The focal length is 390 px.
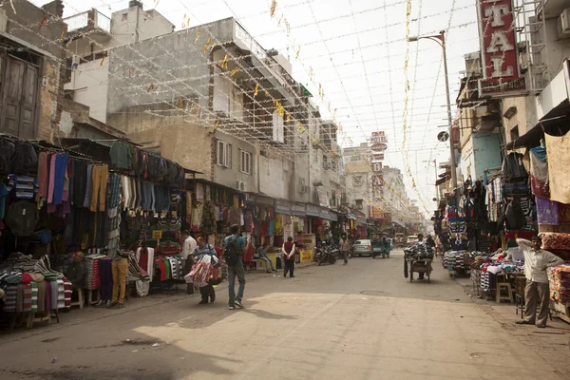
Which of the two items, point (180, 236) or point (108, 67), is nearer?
point (180, 236)

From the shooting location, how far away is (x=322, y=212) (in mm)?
31328

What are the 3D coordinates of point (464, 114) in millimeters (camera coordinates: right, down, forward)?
(10577, -4461, 22812)

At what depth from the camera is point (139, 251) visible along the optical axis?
11.3 metres

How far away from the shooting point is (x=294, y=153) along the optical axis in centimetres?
3094

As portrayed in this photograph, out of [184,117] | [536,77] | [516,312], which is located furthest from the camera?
[184,117]

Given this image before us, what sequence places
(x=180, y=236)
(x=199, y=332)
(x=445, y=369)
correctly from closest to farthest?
(x=445, y=369) < (x=199, y=332) < (x=180, y=236)

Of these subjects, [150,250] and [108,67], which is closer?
[150,250]

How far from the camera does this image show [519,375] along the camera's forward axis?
15.2ft

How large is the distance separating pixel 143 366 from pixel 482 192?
42.8 feet

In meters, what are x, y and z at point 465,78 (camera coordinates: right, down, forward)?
(8.82, -5.47, 18.92)

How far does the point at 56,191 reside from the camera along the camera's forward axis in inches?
364

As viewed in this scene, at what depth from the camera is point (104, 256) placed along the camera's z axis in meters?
10.4

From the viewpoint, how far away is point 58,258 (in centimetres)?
991

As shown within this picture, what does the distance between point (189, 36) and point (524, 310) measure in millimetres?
20548

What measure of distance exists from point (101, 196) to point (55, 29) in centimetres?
754

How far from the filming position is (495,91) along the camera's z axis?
10.9 meters

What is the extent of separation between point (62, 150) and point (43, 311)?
4176 mm

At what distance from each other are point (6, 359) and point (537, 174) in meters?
10.6

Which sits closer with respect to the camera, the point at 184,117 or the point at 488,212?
the point at 488,212

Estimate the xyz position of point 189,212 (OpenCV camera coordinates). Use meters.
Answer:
(-3.77, 0.88, 15.23)

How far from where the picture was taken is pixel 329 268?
22500 millimetres

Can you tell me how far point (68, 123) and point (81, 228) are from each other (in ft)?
18.7
